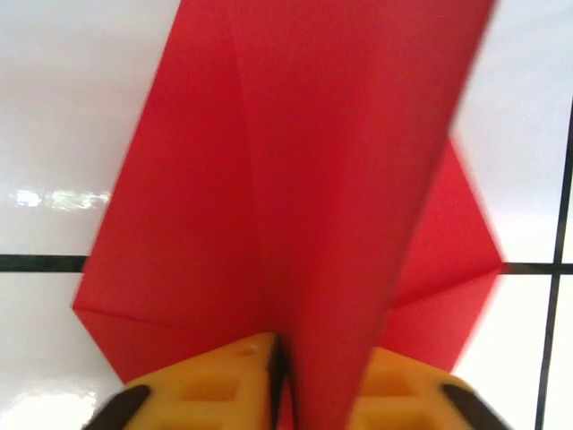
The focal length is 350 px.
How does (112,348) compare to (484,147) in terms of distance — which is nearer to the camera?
(112,348)

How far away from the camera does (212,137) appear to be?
0.273 feet

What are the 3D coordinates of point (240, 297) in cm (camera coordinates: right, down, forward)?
(-1.1, 1.9, 8.7)

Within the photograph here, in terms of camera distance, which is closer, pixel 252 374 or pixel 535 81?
pixel 252 374

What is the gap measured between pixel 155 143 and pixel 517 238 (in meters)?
0.112

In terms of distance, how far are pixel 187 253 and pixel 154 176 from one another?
19 millimetres

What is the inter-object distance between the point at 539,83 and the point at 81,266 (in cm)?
14.0

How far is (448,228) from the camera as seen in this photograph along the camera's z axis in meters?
0.102

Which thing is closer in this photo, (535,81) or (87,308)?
(87,308)

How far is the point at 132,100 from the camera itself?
0.259 feet

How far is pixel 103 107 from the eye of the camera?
78 mm

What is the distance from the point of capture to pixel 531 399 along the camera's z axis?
4.78 inches

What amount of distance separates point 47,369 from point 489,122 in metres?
0.134

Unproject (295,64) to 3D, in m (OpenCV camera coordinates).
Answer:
(0.002, -0.036, 0.082)

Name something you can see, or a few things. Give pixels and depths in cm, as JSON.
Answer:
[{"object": "red paper", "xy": [295, 206], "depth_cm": 8.2}]

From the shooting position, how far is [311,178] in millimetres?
80

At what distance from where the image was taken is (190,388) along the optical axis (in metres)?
0.067

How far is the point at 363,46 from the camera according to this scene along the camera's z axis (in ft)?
0.234
